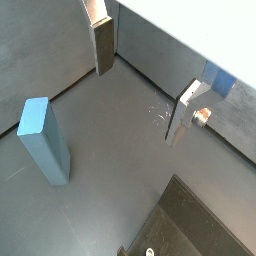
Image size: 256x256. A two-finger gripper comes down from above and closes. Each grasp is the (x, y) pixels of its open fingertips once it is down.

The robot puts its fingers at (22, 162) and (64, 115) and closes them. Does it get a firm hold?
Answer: Yes

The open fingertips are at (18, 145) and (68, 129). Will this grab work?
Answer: Yes

